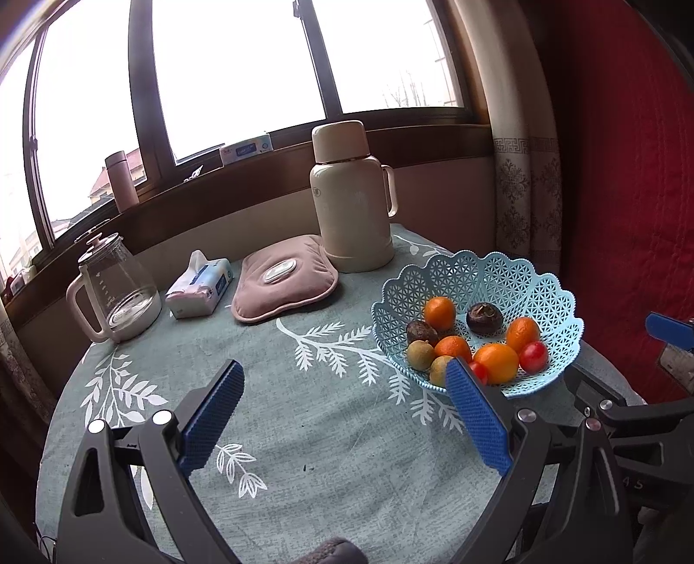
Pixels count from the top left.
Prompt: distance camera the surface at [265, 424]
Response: approximately 22.3 cm

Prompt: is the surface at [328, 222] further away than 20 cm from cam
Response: yes

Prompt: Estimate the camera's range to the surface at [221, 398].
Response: approximately 8.8 cm

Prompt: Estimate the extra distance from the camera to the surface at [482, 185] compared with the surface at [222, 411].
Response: approximately 70.6 cm

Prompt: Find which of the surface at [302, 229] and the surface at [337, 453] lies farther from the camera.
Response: the surface at [302, 229]

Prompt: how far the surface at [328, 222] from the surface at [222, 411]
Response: approximately 37.0 cm

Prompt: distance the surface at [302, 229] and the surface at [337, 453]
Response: approximately 55.6 cm

